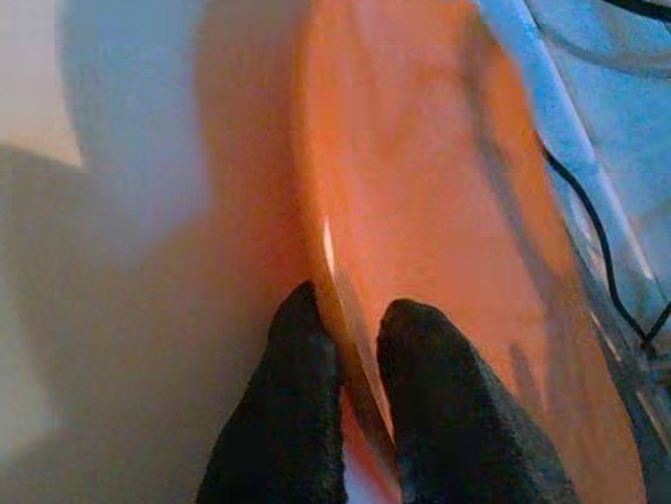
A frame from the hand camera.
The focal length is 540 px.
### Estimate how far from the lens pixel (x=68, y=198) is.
I'd say 8.2 cm.

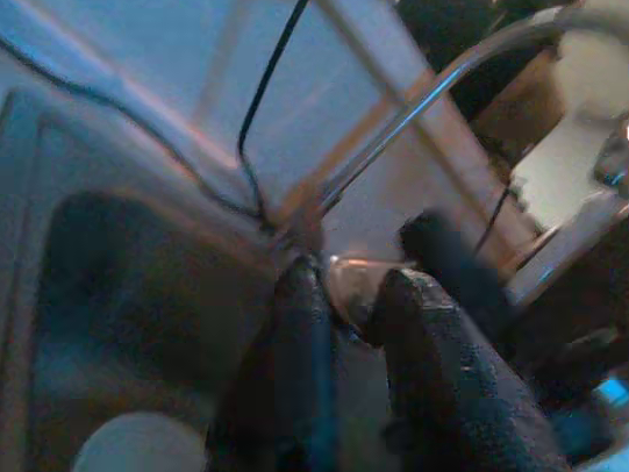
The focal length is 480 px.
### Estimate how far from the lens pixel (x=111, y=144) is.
I'd say 35.1 cm.

